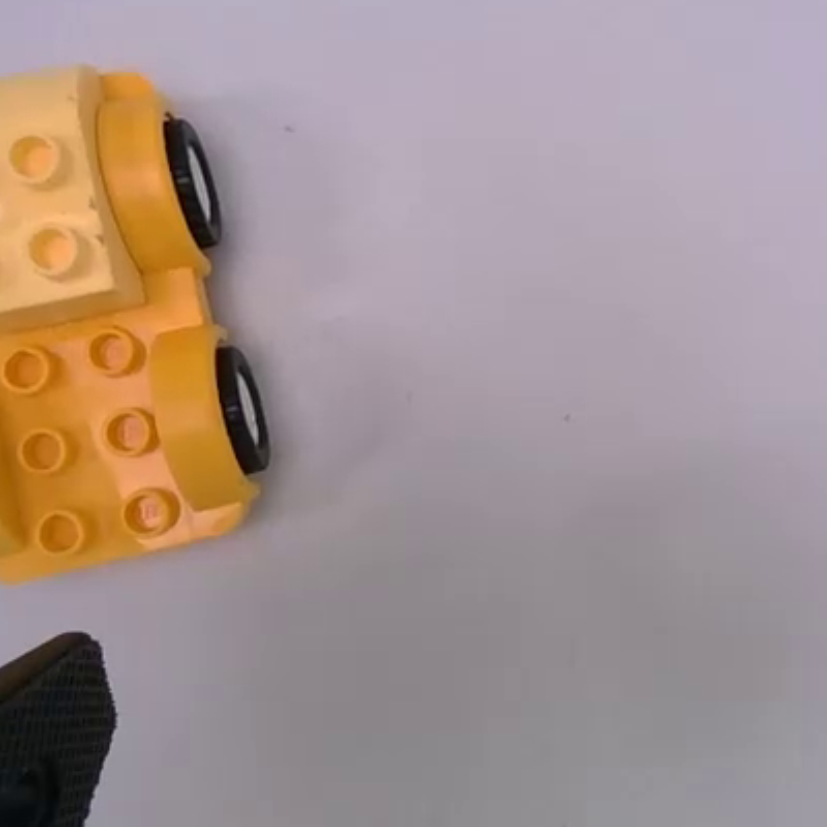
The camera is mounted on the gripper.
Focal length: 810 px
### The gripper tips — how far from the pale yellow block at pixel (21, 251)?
10.8 centimeters.

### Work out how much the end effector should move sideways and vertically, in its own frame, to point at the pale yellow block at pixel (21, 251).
Left: 8.1 centimeters; up: 3.2 centimeters.

